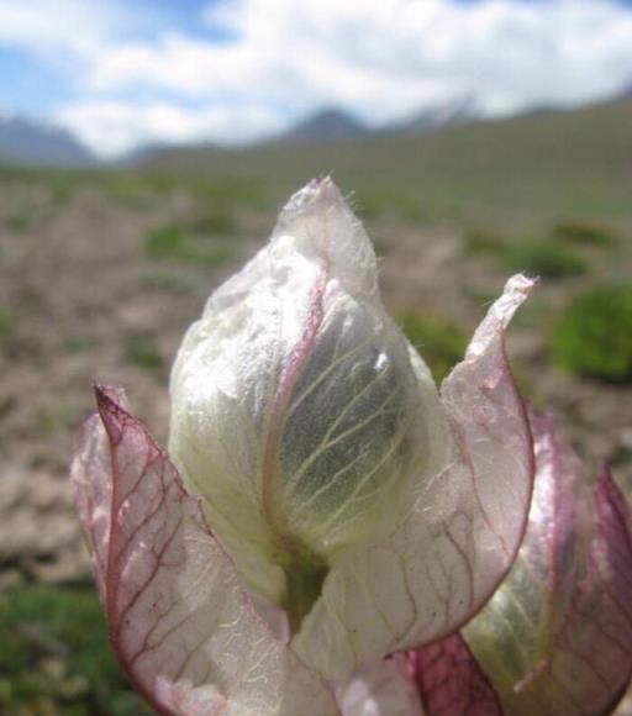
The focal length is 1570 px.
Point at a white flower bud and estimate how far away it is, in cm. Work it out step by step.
Position in the image: (303, 404)
Endpoints: (295, 619), (314, 182)
Size in the image = √((314 − 295)² + (619 − 182)²) = 437 px
Actual size ≈ 2.5 cm
Distance from the camera = focal length × actual size / size in the image = 1570 × 2.5 / 437 = 9.0 cm
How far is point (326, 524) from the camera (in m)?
0.090
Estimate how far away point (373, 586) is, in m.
0.088
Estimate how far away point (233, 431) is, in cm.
8.9
